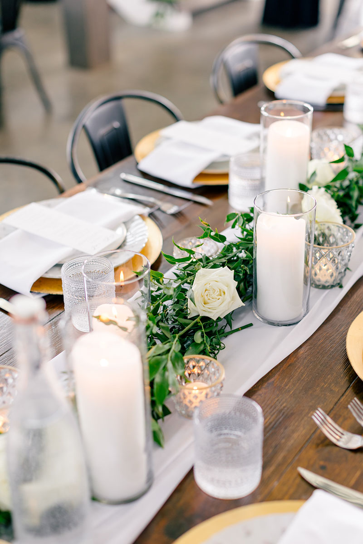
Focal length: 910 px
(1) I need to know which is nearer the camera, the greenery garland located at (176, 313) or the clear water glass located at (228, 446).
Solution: the clear water glass
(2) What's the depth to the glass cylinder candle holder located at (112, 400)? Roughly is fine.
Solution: 83 cm
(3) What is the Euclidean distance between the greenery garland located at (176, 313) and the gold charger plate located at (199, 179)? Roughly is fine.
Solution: 45 cm
